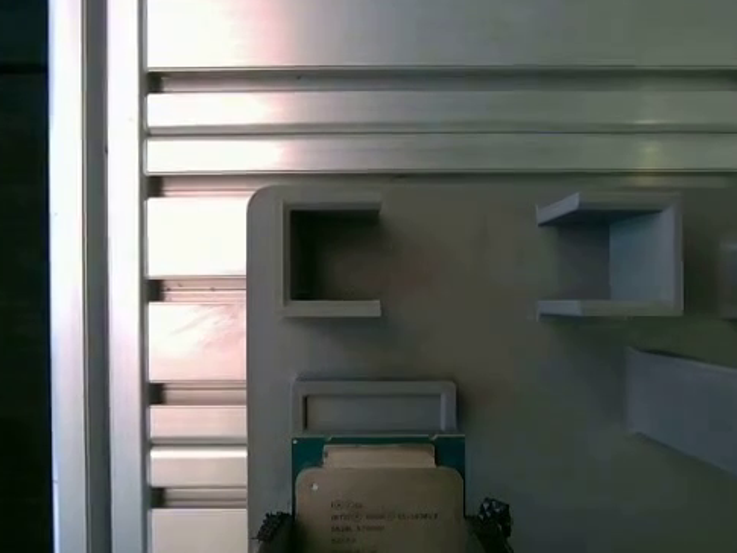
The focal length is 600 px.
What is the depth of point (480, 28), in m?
0.229
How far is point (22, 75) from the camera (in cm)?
107.0
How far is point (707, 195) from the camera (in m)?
0.225
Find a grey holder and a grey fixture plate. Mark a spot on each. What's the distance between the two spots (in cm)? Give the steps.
Grey holder: at (619, 239), depth ≈ 21.5 cm
Grey fixture plate: at (614, 509), depth ≈ 22.5 cm
Difference across the image ≈ 10.1 cm
Depth difference = 22.5 - 21.5 = 1.0 cm
Distance = √(difference across the image² + depth difference²) = √(10.1² + 1.0²) = 10.1 cm
